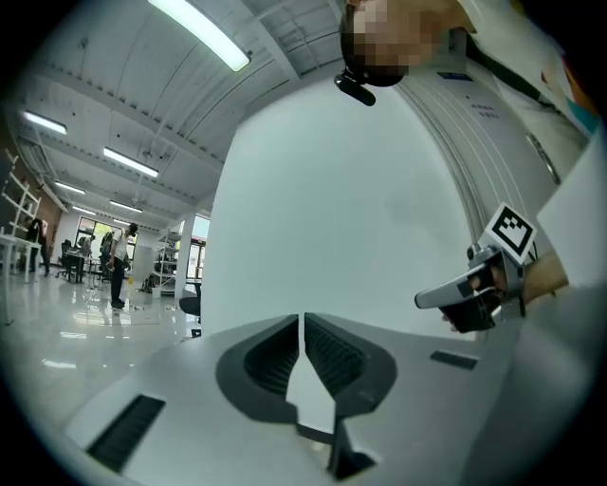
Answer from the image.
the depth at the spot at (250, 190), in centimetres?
About 83.3 cm from the camera.
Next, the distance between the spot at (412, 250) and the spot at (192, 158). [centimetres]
Looks like 381.5 cm.
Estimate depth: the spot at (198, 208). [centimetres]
About 405.4 cm.
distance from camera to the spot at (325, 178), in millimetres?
It's roughly 595 mm from the lens.
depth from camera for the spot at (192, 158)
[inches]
Its depth is about 91.9 in.
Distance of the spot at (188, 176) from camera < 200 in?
yes
